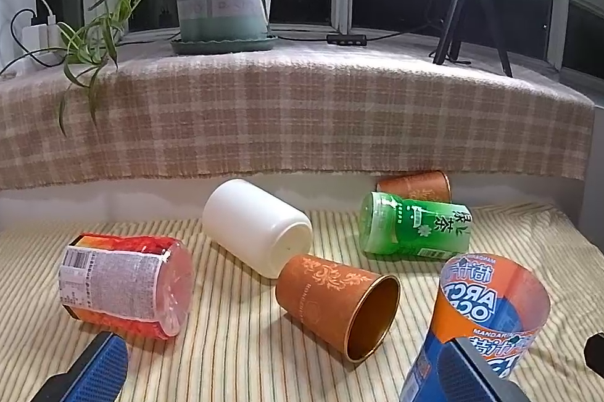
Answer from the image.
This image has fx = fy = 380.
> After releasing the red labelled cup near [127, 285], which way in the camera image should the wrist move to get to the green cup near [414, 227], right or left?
Right
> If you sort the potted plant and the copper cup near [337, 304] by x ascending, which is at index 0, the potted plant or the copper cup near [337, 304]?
The potted plant
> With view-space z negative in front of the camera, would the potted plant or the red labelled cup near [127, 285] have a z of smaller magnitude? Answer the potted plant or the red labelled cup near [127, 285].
The red labelled cup
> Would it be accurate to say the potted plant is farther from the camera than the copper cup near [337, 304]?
Yes
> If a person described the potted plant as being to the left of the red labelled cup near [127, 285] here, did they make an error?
Yes
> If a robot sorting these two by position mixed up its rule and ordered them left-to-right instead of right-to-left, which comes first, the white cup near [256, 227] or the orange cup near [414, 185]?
The white cup
